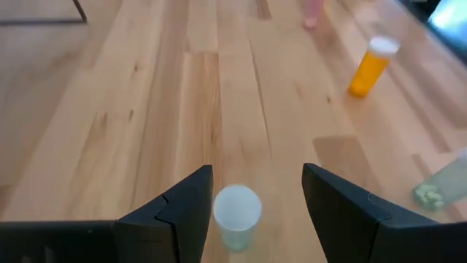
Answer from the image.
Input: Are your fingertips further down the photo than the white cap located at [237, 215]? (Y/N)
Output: N.
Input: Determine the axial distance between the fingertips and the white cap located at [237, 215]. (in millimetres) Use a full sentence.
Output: The forward distance from the fingertips along the gripper's pointing direction to the white cap located at [237, 215] is 9 mm.
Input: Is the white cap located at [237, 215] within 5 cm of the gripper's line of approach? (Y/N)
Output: Y.
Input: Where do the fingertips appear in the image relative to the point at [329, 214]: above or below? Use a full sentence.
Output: The fingertips appear above the point at [329, 214] in the image.
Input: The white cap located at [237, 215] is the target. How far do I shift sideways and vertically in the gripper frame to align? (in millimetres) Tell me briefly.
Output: Move 9 mm left and 30 mm down.
